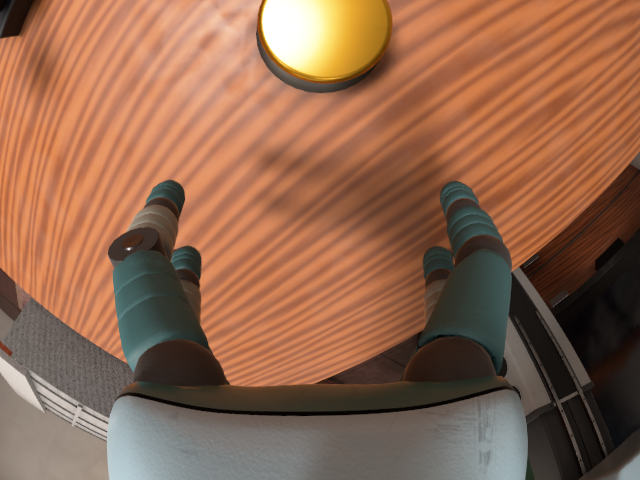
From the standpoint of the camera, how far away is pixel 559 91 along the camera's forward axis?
166 mm

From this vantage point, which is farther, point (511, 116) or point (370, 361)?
point (370, 361)

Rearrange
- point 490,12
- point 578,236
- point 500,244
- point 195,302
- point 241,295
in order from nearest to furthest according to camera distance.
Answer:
point 500,244
point 195,302
point 490,12
point 241,295
point 578,236

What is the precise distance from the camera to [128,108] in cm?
17.2

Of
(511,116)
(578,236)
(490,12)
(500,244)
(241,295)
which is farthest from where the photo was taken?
(578,236)

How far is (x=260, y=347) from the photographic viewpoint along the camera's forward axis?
362 millimetres

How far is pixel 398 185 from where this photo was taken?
22.7 centimetres

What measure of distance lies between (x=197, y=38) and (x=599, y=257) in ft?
4.349

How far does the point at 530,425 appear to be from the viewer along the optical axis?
35.3 centimetres

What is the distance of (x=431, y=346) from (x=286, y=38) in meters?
0.138

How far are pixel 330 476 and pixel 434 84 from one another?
0.228m

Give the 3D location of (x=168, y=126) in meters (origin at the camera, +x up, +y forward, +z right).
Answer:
(0.091, 0.187, -0.122)

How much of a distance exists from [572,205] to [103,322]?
69.2 cm

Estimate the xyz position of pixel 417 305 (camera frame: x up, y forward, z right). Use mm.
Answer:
(-81, 320, 120)

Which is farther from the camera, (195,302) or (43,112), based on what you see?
(43,112)

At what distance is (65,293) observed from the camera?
30.1 centimetres

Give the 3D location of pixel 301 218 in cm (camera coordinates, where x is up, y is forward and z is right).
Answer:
(1.9, 24.3, -1.6)

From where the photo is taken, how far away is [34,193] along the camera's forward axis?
7.97 inches

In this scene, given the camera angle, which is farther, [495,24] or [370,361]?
[370,361]

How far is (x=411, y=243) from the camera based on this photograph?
26.4cm

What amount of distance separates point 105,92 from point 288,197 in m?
0.191

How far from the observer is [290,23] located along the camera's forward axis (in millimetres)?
104

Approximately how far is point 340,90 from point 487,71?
0.124 meters
